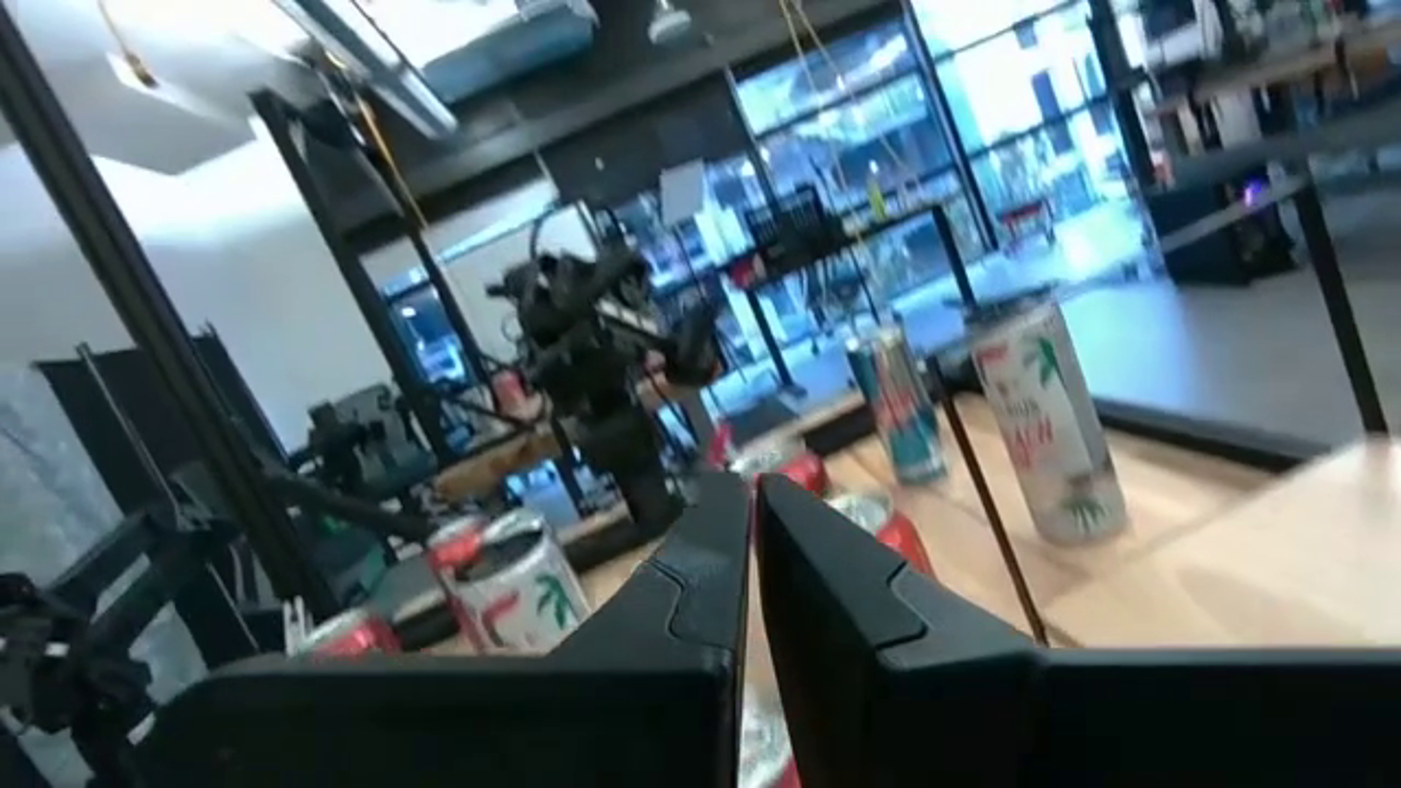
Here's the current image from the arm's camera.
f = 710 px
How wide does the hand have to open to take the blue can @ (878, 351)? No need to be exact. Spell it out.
forty-six millimetres
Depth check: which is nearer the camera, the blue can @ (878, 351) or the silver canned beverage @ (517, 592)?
the silver canned beverage
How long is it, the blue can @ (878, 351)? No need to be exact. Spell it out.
one hundred thirty-seven millimetres
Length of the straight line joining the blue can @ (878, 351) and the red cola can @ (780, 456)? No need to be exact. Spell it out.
one hundred ninety-one millimetres
